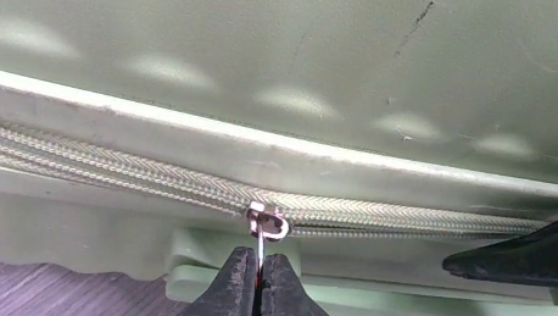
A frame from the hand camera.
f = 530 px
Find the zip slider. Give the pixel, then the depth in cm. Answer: [269, 222], 14.8 cm
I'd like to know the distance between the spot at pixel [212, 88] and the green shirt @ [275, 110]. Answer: I don't see the green shirt anywhere in the frame.
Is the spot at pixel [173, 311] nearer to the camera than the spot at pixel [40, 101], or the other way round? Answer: the spot at pixel [40, 101]
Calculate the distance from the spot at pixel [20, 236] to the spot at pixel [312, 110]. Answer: 12.3 cm
